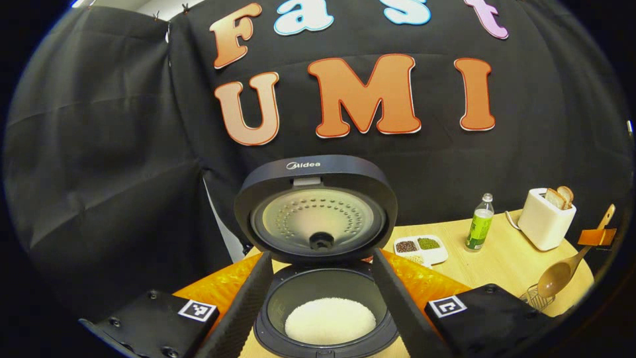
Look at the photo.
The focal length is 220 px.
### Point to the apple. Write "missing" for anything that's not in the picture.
missing

### Point column 163, row 288 and point column 178, row 276: which one is nearer to the camera?
point column 163, row 288

### Which is nearer to us in this shot, the rice cooker or point column 257, row 174? Write "missing" for anything that's not in the picture.
point column 257, row 174

### the depth at point column 215, row 149? Give it in meters.
0.944

